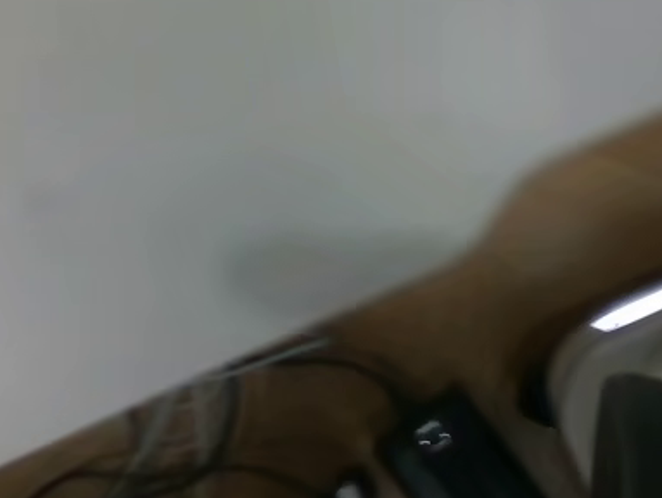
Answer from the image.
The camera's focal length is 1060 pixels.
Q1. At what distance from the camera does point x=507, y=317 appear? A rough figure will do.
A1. about 142 cm

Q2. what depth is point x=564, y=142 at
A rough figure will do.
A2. about 46 cm

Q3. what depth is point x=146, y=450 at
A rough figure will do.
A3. about 143 cm

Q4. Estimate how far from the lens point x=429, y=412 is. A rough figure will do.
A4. about 137 cm

